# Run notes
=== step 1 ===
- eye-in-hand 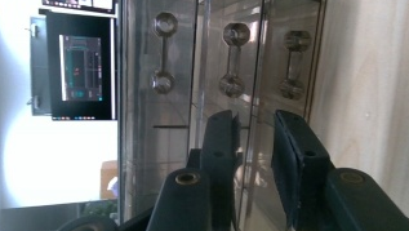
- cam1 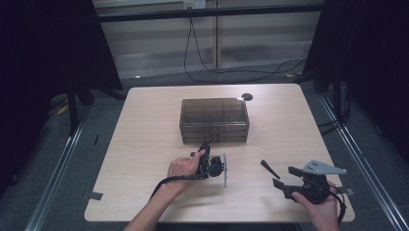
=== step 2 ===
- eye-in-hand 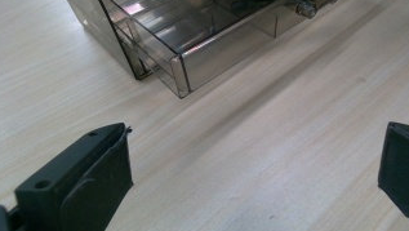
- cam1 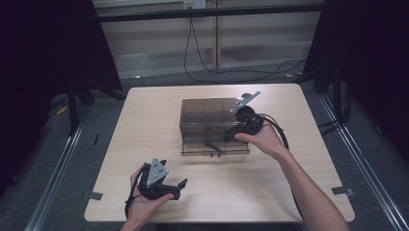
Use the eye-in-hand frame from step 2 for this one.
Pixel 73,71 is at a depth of 25.2 cm.
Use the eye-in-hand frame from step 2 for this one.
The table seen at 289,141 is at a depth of 17.2 cm.
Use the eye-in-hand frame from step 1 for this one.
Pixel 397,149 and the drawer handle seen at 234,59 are 8.3 cm apart.
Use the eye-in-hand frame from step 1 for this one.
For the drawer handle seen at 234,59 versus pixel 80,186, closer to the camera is the drawer handle seen at 234,59.
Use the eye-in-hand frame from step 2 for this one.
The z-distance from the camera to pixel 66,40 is 28.5 cm.
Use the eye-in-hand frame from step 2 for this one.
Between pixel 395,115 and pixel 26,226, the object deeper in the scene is pixel 395,115.
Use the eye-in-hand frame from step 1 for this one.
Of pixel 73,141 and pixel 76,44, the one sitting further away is pixel 73,141.
